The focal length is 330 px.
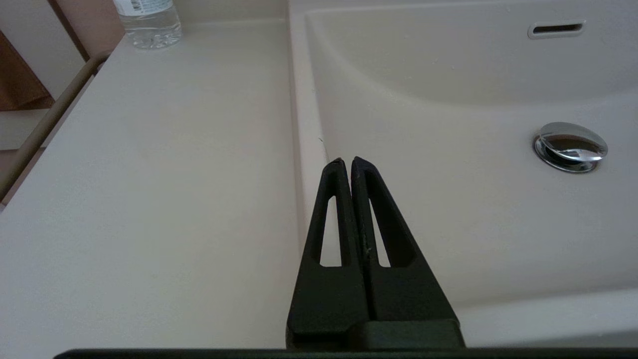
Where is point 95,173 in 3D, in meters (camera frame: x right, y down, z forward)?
(-0.202, -0.009, 0.290)

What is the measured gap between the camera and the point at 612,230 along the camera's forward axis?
0.31 metres

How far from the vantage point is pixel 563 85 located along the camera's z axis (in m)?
0.40

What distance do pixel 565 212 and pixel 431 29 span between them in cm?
23.9

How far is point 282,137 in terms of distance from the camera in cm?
31.0

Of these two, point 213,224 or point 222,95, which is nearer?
point 213,224

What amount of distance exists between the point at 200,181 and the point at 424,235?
0.681ft

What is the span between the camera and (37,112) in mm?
600

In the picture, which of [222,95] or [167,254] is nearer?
[167,254]

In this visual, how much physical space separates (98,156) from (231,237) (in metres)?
0.17

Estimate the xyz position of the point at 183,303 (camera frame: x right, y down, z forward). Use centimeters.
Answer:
(-9.0, 7.9, 21.4)

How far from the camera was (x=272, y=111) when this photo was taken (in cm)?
33.6

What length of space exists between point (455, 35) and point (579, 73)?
0.550 feet

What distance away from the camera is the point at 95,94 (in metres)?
0.37

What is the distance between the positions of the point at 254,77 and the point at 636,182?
1.415 feet

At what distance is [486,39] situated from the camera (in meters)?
0.37

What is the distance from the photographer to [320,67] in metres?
0.34

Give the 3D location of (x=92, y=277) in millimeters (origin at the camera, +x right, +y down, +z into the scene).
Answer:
(-159, 66, 226)

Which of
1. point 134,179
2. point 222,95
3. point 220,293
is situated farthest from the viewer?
point 222,95

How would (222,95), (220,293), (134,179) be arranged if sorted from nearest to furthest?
1. (220,293)
2. (134,179)
3. (222,95)

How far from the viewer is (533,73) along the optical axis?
0.39m

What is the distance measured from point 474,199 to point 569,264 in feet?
0.31

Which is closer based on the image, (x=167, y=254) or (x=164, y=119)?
(x=167, y=254)
